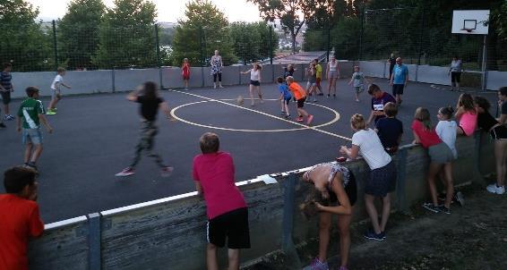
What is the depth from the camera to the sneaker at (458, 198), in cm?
759.4
